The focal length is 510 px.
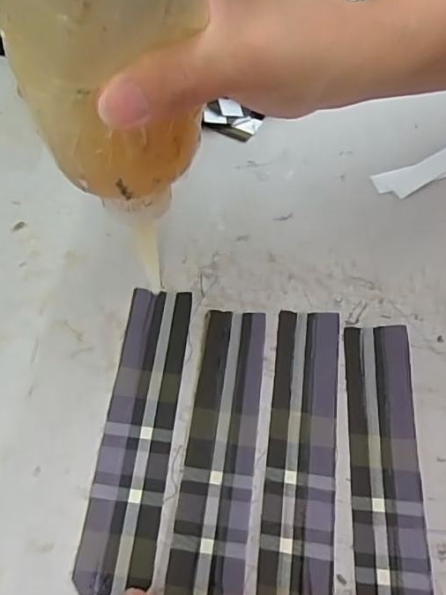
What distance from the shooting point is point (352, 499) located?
0.229 meters

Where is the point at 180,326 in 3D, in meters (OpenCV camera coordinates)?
(-0.022, 0.015, 0.272)

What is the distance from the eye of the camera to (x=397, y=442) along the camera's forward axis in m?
0.241

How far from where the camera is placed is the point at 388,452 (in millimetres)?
239

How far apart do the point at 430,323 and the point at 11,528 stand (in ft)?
0.728

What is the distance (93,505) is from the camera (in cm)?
22.7

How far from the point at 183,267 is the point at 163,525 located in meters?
0.131

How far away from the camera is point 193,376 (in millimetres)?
258

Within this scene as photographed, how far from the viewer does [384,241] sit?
0.296 metres

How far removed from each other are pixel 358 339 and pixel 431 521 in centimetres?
8.9

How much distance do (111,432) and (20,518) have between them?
0.164ft

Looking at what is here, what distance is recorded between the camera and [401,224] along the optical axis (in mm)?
303

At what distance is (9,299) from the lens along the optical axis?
0.920 feet

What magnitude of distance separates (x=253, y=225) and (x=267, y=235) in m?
0.011

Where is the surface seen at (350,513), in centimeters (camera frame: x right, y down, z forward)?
(5.6, 9.4, 22.6)

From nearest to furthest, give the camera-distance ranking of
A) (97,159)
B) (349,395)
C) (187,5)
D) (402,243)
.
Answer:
(187,5)
(97,159)
(349,395)
(402,243)

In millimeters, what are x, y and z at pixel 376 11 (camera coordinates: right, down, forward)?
(64, -119, 208)

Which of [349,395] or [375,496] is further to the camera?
[349,395]

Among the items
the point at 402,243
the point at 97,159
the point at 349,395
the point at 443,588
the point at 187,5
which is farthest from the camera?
the point at 402,243

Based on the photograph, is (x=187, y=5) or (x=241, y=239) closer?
(x=187, y=5)

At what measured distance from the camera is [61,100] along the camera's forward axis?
0.162 metres

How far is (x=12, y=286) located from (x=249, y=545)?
0.180 meters
